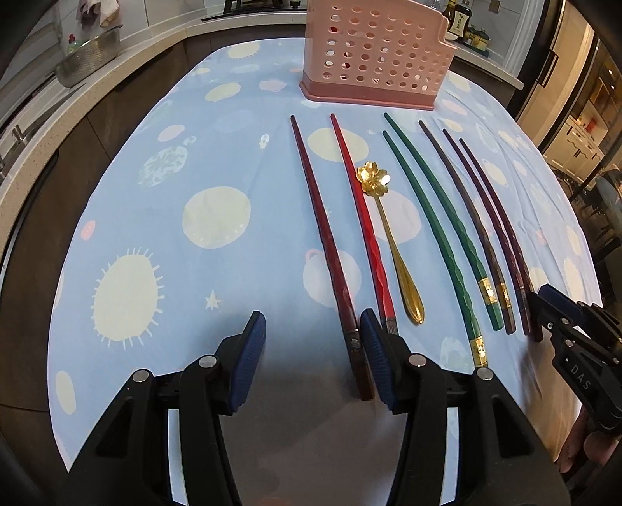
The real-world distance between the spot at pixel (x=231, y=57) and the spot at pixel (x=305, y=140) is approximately 12.4 inches.
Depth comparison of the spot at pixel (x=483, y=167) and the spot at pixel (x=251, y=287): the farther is the spot at pixel (x=483, y=167).
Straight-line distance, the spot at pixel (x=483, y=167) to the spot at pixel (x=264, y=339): 11.0 inches.
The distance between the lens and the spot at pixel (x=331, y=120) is 8.4 inches.
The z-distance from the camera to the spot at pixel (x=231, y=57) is 12.2 inches.
